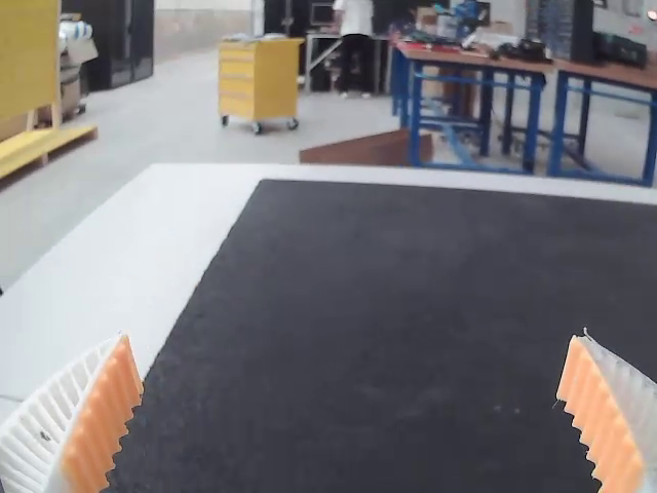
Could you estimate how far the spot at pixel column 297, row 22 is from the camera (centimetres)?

641.4

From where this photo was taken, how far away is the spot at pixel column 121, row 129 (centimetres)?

443.3

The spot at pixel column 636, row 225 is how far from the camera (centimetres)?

84.1

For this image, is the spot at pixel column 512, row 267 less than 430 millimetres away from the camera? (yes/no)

No.

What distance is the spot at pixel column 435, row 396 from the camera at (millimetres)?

432

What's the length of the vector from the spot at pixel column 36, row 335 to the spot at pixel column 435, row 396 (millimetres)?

399

